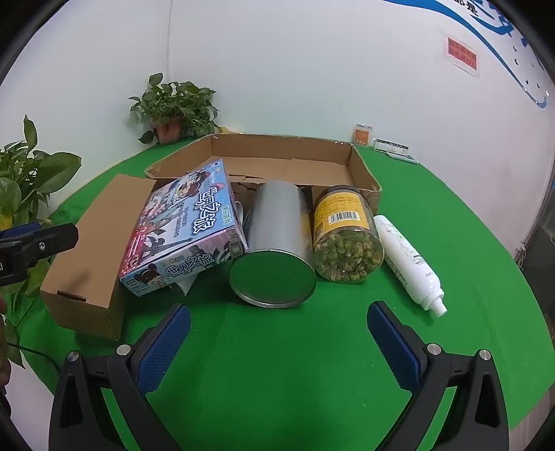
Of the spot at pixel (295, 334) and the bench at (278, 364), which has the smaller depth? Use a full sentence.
In this photo, of the spot at pixel (295, 334) and the bench at (278, 364), the one closer to the camera is the bench at (278, 364).
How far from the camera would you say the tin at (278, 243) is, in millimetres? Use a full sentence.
From the look of it, the tin at (278, 243) is 187mm from the camera.
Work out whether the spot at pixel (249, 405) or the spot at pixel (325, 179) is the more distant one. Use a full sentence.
Between the spot at pixel (249, 405) and the spot at pixel (325, 179), the object deeper in the scene is the spot at pixel (325, 179).
